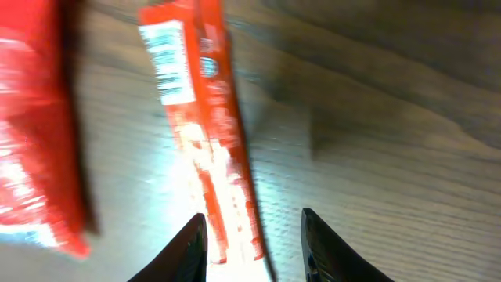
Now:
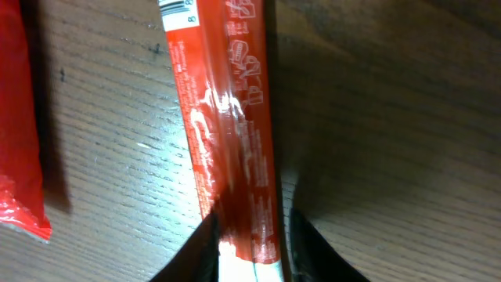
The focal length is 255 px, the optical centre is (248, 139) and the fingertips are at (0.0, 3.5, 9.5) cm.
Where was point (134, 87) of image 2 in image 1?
[144, 140]
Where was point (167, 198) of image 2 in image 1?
[173, 218]
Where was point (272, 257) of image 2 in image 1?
[257, 255]
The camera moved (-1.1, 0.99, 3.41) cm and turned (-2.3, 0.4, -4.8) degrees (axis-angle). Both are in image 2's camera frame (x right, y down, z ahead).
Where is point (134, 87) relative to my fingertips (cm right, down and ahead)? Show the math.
Match in image 1: (144, 140)
Lens distortion: small
With the camera's turn undone = (144, 140) rotated by (2.3, -0.4, 4.8) degrees = (142, 121)
Shift in y = 121 - 87 = 34 px
Pixels from centre = 121 - 139 = -18 px
Depth = (focal length * move down - pixels from centre * move ahead) / shift = (255 * 0.99 - (-18) * 3.41) / 34 = (252.45 - (-61.38)) / 34 = 313.83 / 34 = 9.2 cm
Right of the camera = (x - centre x) * depth / focal length = (134 - 248) * 9.2 / 255 = -4.1 cm
Down from the camera = (y - centre y) * depth / focal length = (87 - 139) * 9.2 / 255 = -1.9 cm
From the fingertips = (right, down, depth) - fingertips = (-4.1, -1.9, 9.2) - (0.0, 3.5, 9.5) = (-4.1, -5.4, -0.3) cm
Between the fingers? no
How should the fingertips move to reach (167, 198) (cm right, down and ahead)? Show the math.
Match in image 1: (173, 218)
Lens distortion: small
With the camera's turn undone = (173, 218) rotated by (2.3, -0.4, 4.8) degrees = (166, 201)
Shift in y = 201 - 198 = 3 px, too small to triangulate
Depth ~ 10.3 cm
Right of the camera = (x - centre x) * depth / focal length = (167 - 248) * 10.3 / 255 = -3.3 cm
Down from the camera = (y - centre y) * depth / focal length = (198 - 139) * 10.3 / 255 = 2.4 cm
From the fingertips = (right, down, depth) - fingertips = (-3.3, 2.4, 10.3) - (0.0, 3.5, 9.5) = (-3.3, -1.1, 0.8) cm
Between the fingers? maybe
